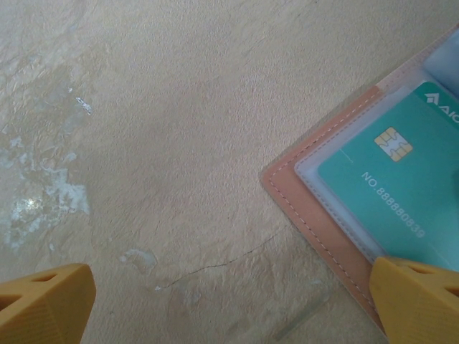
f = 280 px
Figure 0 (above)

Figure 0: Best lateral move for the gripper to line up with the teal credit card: right.
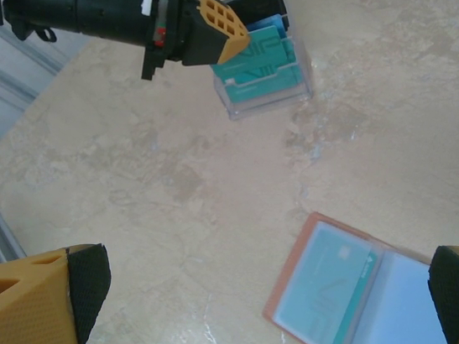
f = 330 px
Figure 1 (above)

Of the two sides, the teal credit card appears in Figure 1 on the right.
